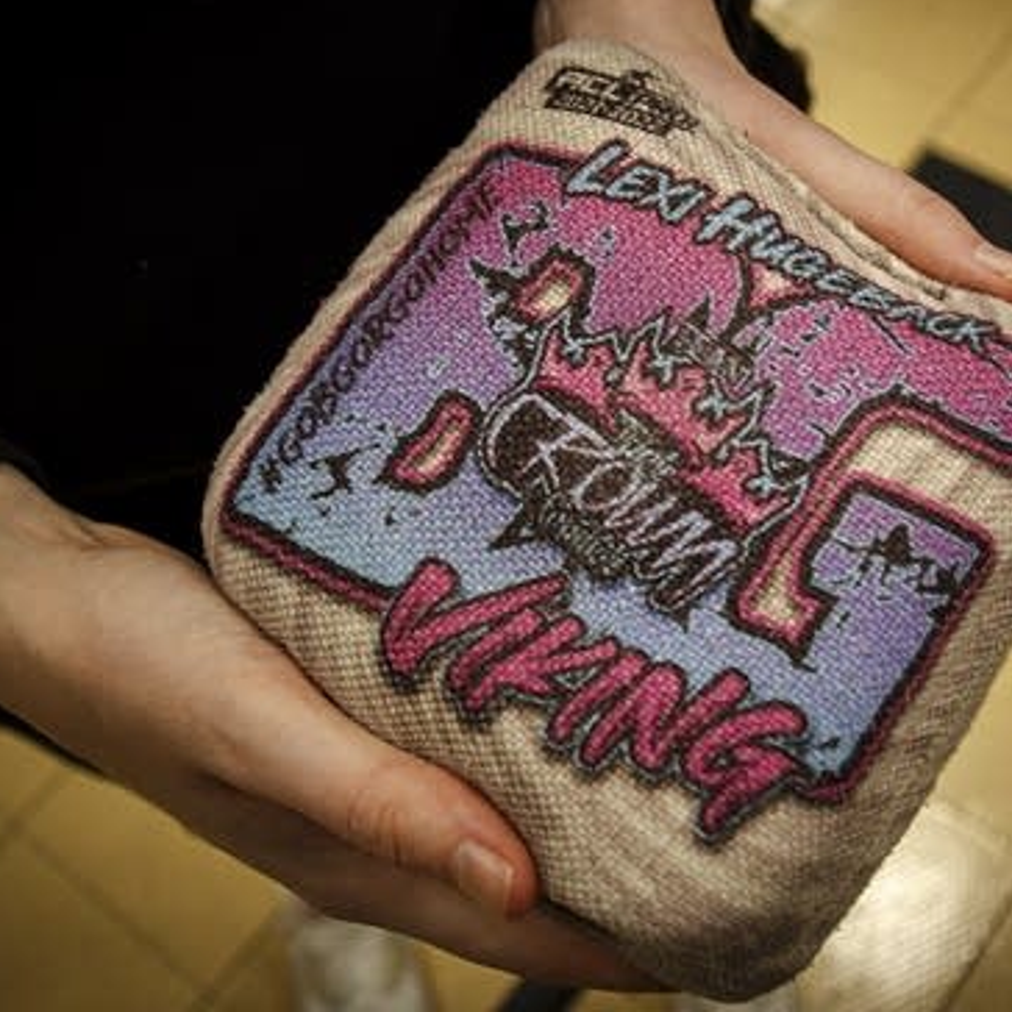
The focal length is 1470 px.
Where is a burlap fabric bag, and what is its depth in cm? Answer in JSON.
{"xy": [654, 512], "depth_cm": 25.3}
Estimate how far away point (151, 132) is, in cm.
28.7
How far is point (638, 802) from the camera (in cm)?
24.7
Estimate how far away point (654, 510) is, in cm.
25.3
